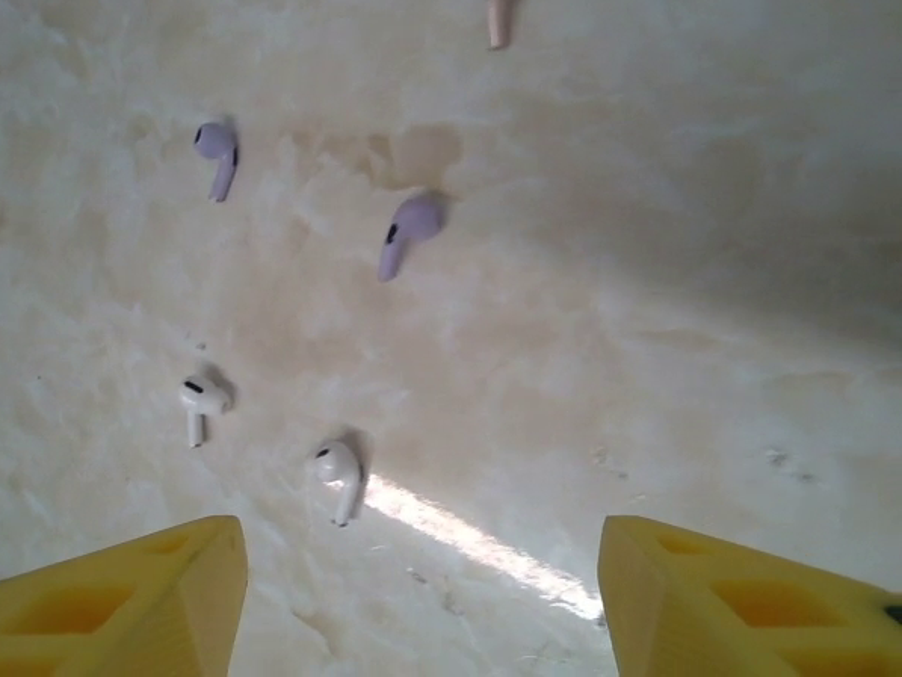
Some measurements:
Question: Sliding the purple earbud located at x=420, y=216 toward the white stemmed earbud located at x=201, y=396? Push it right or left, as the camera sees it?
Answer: left

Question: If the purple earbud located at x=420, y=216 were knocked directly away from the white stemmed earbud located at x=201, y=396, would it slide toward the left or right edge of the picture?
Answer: right

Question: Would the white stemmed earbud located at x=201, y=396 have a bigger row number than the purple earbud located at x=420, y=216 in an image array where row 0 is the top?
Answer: yes

